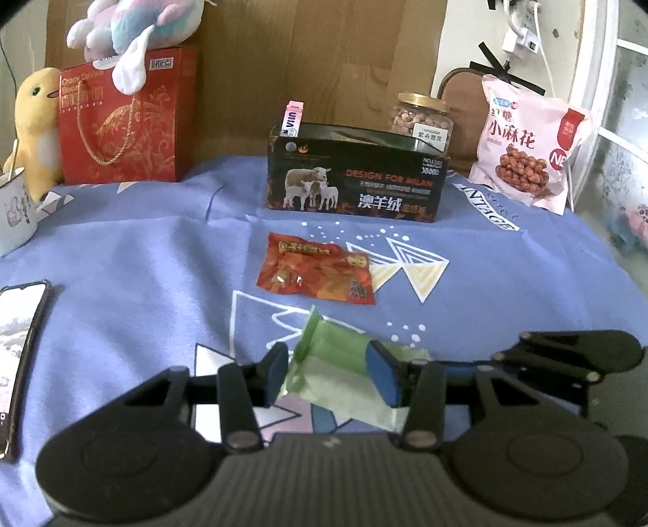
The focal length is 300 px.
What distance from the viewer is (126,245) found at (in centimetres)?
23.8

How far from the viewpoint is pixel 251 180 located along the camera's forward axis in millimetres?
373

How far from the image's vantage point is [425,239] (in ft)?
1.016

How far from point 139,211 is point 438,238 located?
33.6cm

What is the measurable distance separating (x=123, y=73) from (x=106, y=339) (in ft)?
1.021

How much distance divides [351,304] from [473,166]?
49.5 cm

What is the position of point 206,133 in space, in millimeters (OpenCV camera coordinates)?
(-214, -248, 443)

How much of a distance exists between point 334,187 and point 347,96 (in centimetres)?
26.1

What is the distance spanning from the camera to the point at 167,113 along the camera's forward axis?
307mm

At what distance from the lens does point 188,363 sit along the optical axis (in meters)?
0.160

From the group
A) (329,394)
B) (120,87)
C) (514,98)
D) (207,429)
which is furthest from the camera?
(514,98)

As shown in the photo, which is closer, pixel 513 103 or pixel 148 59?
pixel 148 59

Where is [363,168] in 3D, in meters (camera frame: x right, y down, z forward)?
(0.035, -0.115, 0.304)

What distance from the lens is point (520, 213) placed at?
0.411m

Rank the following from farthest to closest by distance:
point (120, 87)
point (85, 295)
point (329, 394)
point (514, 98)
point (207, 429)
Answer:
point (514, 98) > point (120, 87) > point (85, 295) > point (329, 394) > point (207, 429)

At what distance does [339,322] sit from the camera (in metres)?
0.204

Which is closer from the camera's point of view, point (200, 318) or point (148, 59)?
point (200, 318)

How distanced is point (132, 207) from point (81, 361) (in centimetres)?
21.4

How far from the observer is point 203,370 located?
15.8 centimetres

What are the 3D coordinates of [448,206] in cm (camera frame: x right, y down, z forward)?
(16.9, -10.3, 40.3)

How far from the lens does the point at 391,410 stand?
155mm

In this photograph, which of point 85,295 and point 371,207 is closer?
point 85,295

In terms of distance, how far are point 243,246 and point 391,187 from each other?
172mm
